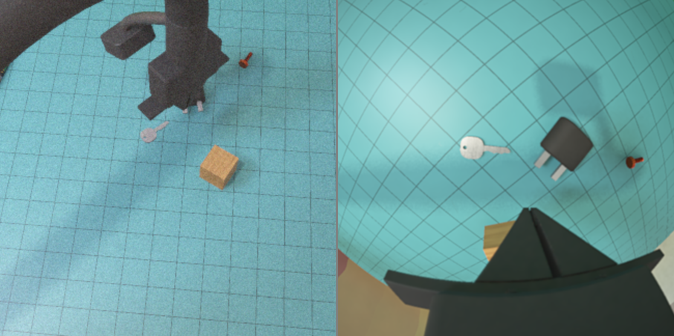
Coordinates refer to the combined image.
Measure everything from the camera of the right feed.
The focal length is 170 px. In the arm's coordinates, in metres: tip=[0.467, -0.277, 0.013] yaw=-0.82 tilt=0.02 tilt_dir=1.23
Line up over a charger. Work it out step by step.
Charger: pixel (564, 146)
Spot straight below the gripper: (516, 173)
Offset right in the picture: about 0.036 m
Offset up in the picture: about 0.035 m
Picture right, in the arm's axes = (cos(yaw), sin(yaw)) = (cos(-0.82), sin(-0.82)) = (0.682, -0.731)
Picture up, in the arm's axes = (-sin(yaw), cos(yaw)) = (0.731, 0.682)
Move = offset right * picture right + offset up * picture up = 0.036 * (0.682, -0.731) + 0.035 * (0.731, 0.682) = (0.050, -0.002) m
Target = tip + move = (0.467, -0.277) + (0.050, -0.002) = (0.517, -0.279) m
Length of the move = sqrt(0.050^2 + (-0.002)^2) = 0.050 m
Lined up to begin with (within 0.02 m)? 0.050 >= 0.02, so no
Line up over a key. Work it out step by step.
Key: pixel (478, 148)
Spot straight below the gripper: (516, 173)
Offset right in the picture: about -0.036 m
Offset up in the picture: about 0.026 m
Picture right, in the arm's axes = (cos(yaw), sin(yaw)) = (cos(-0.82), sin(-0.82)) = (0.682, -0.731)
Picture up, in the arm's axes = (-sin(yaw), cos(yaw)) = (0.731, 0.682)
Move = offset right * picture right + offset up * picture up = -0.036 * (0.682, -0.731) + 0.026 * (0.731, 0.682) = (-0.006, 0.044) m
Target = tip + move = (0.467, -0.277) + (-0.006, 0.044) = (0.461, -0.233) m
Length of the move = sqrt((-0.006)^2 + 0.044^2) = 0.044 m
Lined up to begin with (within 0.02 m)? 0.044 >= 0.02, so no
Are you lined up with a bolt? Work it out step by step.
Bolt: pixel (632, 161)
Spot straight below the gripper: (516, 173)
Offset right in the picture: about 0.135 m
Offset up in the picture: about 0.023 m
Picture right, in the arm's axes = (cos(yaw), sin(yaw)) = (cos(-0.82), sin(-0.82)) = (0.682, -0.731)
Picture up, in the arm's axes = (-sin(yaw), cos(yaw)) = (0.731, 0.682)
Move = offset right * picture right + offset up * picture up = 0.135 * (0.682, -0.731) + 0.023 * (0.731, 0.682) = (0.109, -0.083) m
Target = tip + move = (0.467, -0.277) + (0.109, -0.083) = (0.576, -0.360) m
Length of the move = sqrt(0.109^2 + (-0.083)^2) = 0.137 m
Lined up (within 0.02 m)? 0.137 >= 0.02, so no
